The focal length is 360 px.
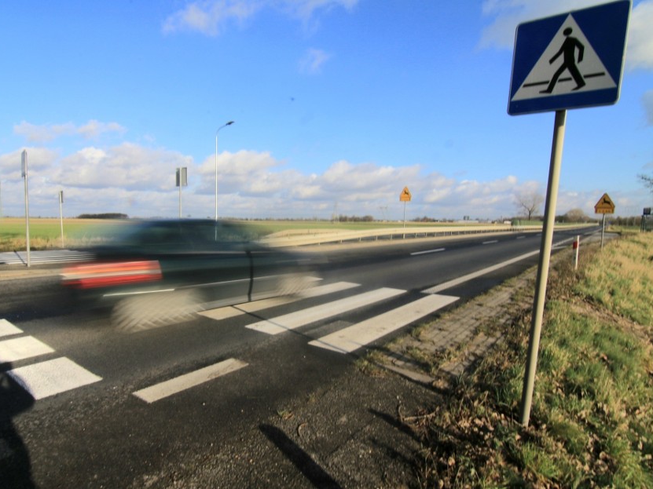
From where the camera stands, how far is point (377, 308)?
669 centimetres

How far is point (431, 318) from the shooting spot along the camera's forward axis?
241 inches

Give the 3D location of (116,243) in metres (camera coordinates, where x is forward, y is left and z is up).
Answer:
(5.48, 3.20, 0.01)

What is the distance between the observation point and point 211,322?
18.7ft

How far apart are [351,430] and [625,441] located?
7.23ft

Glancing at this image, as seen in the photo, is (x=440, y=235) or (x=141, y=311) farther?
(x=440, y=235)

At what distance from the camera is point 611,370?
14.6 ft

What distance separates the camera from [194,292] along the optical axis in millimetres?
5750

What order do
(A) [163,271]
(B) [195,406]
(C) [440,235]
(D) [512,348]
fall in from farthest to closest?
(C) [440,235] > (A) [163,271] > (D) [512,348] > (B) [195,406]

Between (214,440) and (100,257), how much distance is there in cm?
369

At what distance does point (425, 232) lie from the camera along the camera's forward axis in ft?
112

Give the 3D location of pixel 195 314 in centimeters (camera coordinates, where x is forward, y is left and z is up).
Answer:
(609, 222, -119)

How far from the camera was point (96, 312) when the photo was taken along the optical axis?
5994mm

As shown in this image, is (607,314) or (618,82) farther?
(607,314)

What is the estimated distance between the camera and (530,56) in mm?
2626

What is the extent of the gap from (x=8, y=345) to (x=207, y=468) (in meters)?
3.83

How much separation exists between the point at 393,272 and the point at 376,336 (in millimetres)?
6148

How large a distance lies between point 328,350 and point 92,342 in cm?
308

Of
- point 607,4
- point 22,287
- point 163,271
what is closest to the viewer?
point 607,4

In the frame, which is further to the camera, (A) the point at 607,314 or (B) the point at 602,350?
(A) the point at 607,314

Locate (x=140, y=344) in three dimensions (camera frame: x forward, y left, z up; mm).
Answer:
(4700, 2433, -1306)

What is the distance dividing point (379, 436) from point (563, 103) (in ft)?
9.05

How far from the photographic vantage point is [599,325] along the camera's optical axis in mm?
6065
